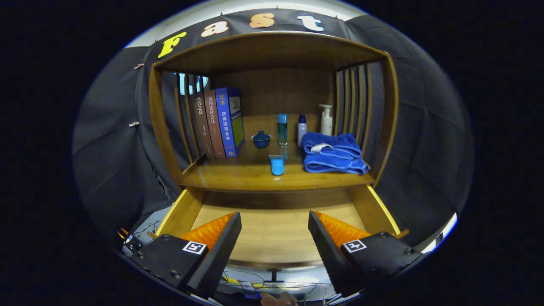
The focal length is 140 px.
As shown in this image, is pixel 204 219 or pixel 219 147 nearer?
pixel 204 219

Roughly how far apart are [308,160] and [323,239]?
0.267 m

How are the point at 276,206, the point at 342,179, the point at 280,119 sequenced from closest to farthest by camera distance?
the point at 342,179 < the point at 276,206 < the point at 280,119

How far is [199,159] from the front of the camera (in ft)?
1.392

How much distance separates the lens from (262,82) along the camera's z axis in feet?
1.593

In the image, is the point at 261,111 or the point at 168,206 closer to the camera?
the point at 261,111

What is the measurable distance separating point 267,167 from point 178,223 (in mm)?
305

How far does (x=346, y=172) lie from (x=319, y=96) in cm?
37.9

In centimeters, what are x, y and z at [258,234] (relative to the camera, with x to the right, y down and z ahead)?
(-4.2, 22.0, 30.4)

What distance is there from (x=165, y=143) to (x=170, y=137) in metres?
0.839

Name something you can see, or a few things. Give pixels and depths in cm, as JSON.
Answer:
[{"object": "counter", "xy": [238, 176], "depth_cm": 35.3}, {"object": "small blue tube", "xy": [277, 164], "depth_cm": 36.5}, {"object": "open drawer", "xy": [278, 232], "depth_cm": 30.9}, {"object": "folded blue towel", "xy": [333, 153], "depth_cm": 33.0}]

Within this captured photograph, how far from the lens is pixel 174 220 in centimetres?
23.6

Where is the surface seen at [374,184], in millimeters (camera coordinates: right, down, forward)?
(260, 77, 289)

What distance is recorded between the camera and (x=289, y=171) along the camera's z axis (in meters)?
0.364

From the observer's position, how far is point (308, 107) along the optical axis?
53.3 centimetres

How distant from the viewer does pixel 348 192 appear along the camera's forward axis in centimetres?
39.7

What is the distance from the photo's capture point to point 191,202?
1.076ft

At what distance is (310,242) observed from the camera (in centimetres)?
27.3
